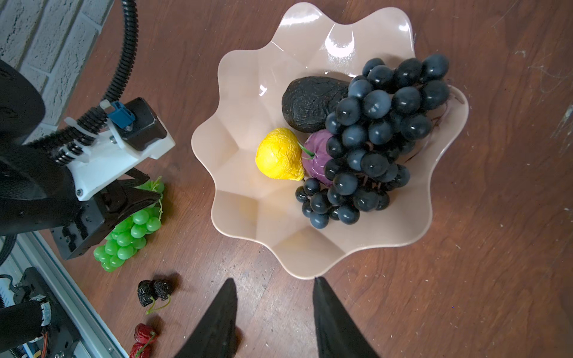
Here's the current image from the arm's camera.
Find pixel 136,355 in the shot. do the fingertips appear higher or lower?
higher
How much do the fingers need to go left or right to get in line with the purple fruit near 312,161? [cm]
right: 4 centimetres
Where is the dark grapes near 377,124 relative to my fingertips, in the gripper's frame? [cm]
right: 8 centimetres / up: 5 centimetres / forward: 9 centimetres
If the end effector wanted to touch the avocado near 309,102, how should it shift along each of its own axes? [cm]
right: 4 centimetres / up: 6 centimetres / forward: 15 centimetres
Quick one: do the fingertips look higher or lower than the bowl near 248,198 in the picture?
lower
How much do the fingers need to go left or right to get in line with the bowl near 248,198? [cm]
left: 3 centimetres
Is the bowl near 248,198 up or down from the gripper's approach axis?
down
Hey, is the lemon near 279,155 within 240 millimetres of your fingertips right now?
yes
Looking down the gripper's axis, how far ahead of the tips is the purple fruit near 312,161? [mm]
119 millimetres
